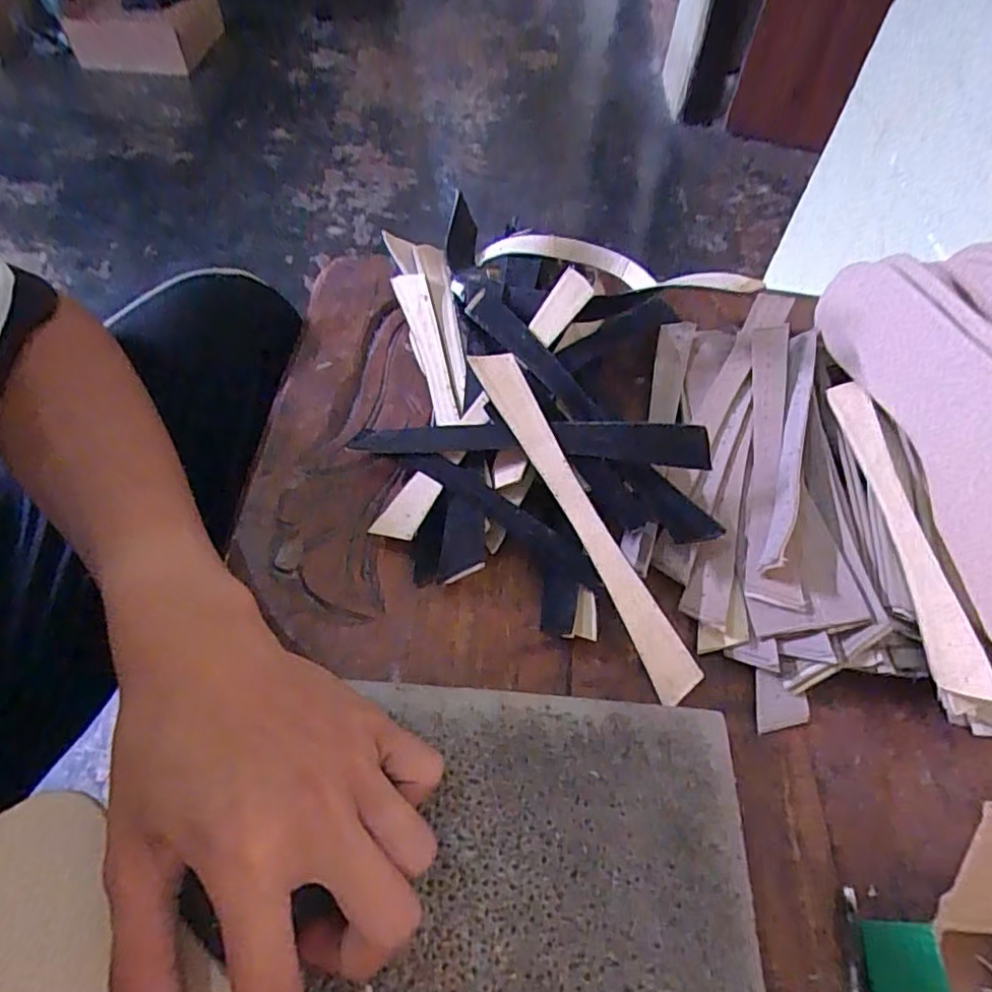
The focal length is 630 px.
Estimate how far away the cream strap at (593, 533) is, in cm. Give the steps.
Edge pixels: (493, 355), (686, 697)
Physical size ≈ 18.7 cm
Size in pixels = √((686 − 493)² + (697 − 355)²) = 393 px
Distance = focal length × physical size ÷ size in pixels = 630 × 18.7 ÷ 393 = 30.0 cm
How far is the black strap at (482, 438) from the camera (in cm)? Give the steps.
Edge pixels: (358, 433), (709, 447)
Physical size ≈ 18.1 cm
Size in pixels = √((709 − 358)² + (447 − 433)²) = 351 px
Distance = focal length × physical size ÷ size in pixels = 630 × 18.1 ÷ 351 = 32.5 cm
